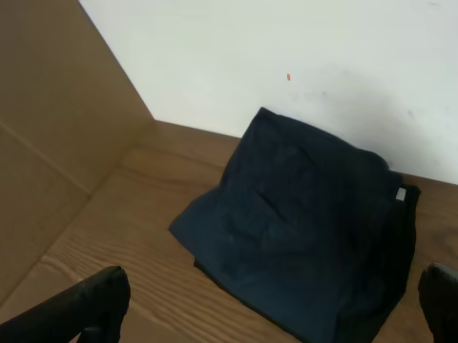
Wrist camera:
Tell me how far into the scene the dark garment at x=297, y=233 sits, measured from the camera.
Close to 417 millimetres.
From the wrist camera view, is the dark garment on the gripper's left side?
No
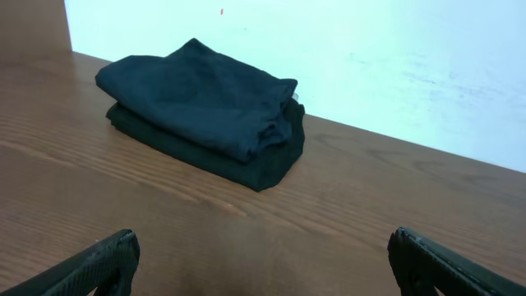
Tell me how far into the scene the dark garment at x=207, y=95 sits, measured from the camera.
Close to 441 millimetres.
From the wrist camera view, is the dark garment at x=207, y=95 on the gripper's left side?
Yes
